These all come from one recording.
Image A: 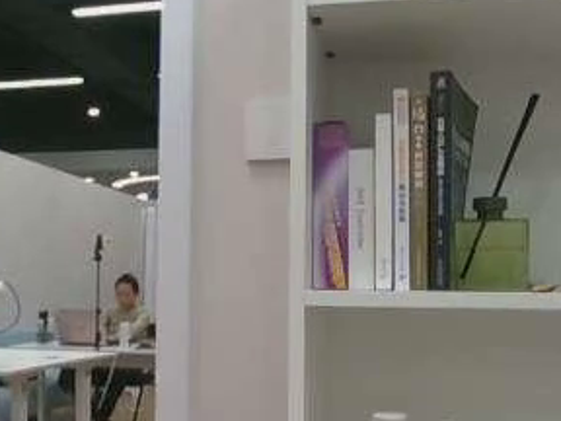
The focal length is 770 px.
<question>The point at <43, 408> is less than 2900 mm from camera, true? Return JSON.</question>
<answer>{"value": false}</answer>
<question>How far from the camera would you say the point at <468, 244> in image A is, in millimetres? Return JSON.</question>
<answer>{"value_mm": 959}</answer>
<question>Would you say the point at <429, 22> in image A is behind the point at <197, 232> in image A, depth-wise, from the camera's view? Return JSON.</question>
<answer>{"value": false}</answer>
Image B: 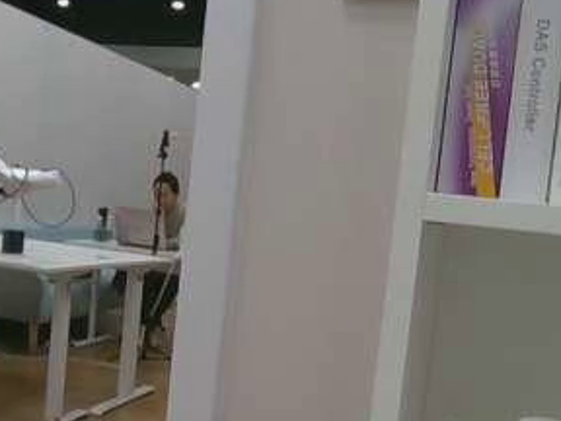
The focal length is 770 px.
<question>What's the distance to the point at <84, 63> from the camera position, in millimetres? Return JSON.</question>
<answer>{"value_mm": 5748}</answer>
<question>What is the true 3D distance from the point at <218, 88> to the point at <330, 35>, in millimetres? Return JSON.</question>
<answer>{"value_mm": 122}</answer>
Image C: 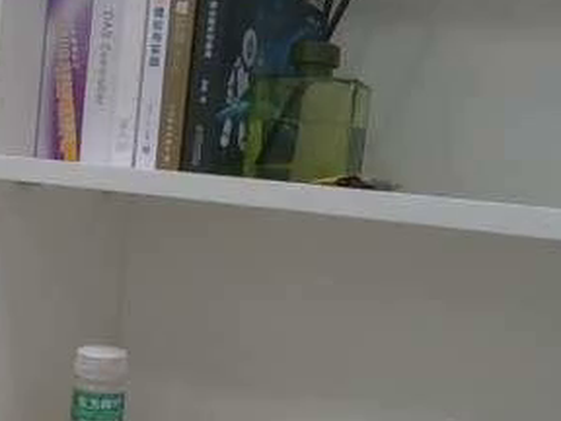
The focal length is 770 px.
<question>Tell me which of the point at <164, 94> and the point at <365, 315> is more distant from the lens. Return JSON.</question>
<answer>{"value": "point at <365, 315>"}</answer>
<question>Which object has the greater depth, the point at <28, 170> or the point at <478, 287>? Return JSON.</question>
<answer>{"value": "point at <478, 287>"}</answer>
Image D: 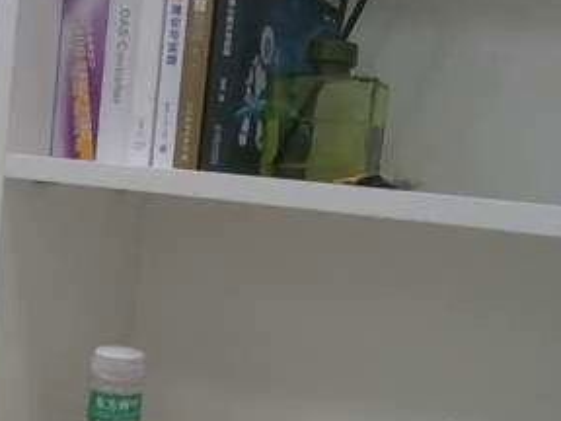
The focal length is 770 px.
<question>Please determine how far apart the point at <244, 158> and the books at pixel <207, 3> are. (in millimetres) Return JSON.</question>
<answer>{"value_mm": 121}</answer>
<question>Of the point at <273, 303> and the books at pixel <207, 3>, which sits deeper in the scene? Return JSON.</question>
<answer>{"value": "point at <273, 303>"}</answer>
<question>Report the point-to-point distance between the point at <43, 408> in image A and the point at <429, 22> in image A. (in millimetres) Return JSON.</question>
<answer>{"value_mm": 4770}</answer>
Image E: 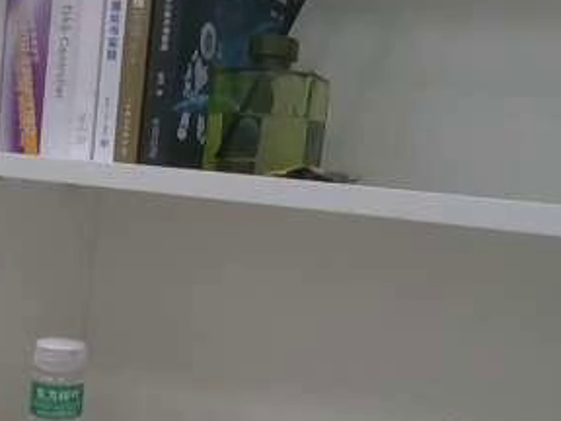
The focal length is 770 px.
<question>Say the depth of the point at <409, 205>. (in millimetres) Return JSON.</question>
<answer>{"value_mm": 478}</answer>
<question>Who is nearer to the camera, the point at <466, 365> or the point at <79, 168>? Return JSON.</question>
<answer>{"value": "point at <79, 168>"}</answer>
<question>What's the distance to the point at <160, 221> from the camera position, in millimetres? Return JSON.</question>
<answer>{"value_mm": 785}</answer>
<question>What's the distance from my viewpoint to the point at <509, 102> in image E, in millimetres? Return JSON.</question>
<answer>{"value_mm": 695}</answer>
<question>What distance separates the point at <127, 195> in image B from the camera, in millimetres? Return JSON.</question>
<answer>{"value_mm": 6296}</answer>
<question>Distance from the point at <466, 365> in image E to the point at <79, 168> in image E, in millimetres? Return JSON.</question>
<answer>{"value_mm": 391}</answer>
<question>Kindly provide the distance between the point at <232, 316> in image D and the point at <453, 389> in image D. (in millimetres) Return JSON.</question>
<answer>{"value_mm": 224}</answer>
